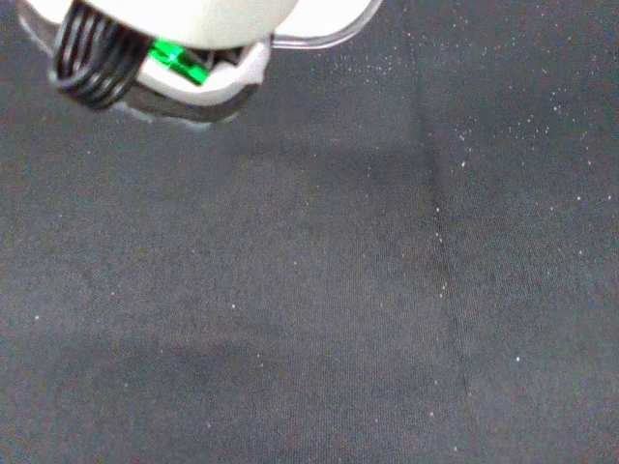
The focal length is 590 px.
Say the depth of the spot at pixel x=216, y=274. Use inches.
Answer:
It's 8.3 in away.
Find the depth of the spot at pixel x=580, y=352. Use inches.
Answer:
Maybe 7.4 in.
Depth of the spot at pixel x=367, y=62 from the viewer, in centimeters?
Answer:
That's 32.2 cm.
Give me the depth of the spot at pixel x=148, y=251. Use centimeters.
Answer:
The depth is 21.9 cm.
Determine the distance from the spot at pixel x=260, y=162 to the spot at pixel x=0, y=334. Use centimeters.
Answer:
About 12.0 cm, straight-line.
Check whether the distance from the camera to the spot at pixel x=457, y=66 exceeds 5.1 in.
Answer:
yes
